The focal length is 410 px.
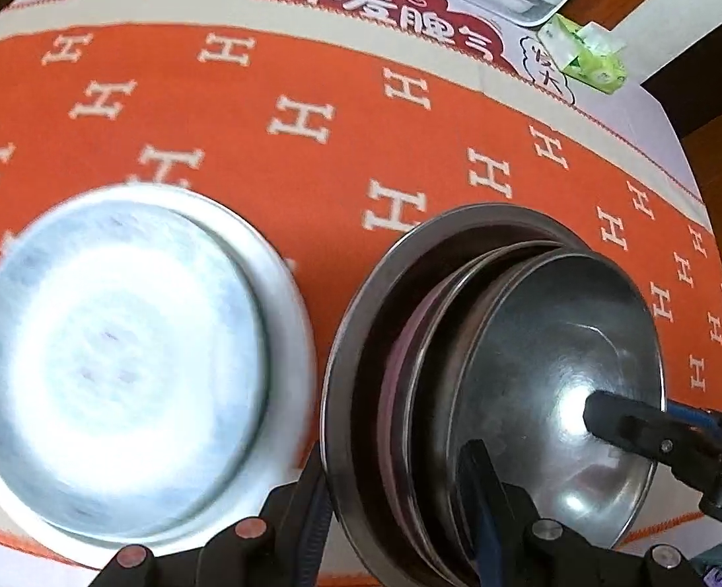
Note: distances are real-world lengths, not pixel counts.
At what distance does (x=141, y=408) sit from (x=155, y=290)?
0.216ft

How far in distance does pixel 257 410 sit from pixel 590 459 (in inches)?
6.11

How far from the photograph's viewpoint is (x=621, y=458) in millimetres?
132

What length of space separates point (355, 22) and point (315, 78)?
4.91 inches

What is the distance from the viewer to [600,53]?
477mm

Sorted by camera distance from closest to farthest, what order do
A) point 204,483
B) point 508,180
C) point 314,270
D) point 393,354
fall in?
point 393,354 < point 204,483 < point 314,270 < point 508,180

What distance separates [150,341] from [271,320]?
7.1 centimetres

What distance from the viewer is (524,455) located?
0.135 m

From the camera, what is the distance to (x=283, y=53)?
0.328 meters

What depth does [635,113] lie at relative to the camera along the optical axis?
22.10 inches

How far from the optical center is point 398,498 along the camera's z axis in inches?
3.60

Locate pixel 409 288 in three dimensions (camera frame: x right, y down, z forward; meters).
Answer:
(0.013, -0.001, 0.113)

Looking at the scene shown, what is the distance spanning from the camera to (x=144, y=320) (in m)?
0.205

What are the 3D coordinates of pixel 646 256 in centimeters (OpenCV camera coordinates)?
(34.3, -5.7, 40.6)

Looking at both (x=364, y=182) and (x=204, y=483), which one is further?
(x=364, y=182)

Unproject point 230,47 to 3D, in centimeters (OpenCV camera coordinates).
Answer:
(-12.3, -23.1, 31.4)

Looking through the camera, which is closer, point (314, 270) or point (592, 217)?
point (314, 270)

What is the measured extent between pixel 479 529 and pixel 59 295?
0.784ft

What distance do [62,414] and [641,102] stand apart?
0.951 meters

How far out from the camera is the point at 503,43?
0.468 m

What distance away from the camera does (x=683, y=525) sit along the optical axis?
0.297 m

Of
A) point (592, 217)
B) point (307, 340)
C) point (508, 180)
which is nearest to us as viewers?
point (307, 340)

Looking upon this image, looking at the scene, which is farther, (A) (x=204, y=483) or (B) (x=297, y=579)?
(A) (x=204, y=483)
